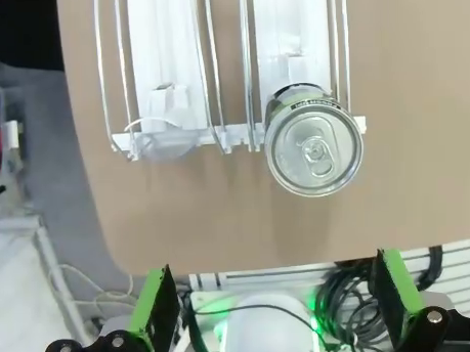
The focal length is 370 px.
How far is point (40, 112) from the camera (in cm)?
127.4
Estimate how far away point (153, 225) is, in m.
0.385
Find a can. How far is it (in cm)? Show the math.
Position in the image: (313, 140)
Edge pixels: (265, 140), (361, 140)
Apparent size = 361 − 265 = 96 px
Real size ≈ 5.4 cm
Depth = focal length × real size ÷ apparent size = 370 × 5.4 ÷ 96 = 20.8 cm
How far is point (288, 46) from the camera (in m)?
0.323
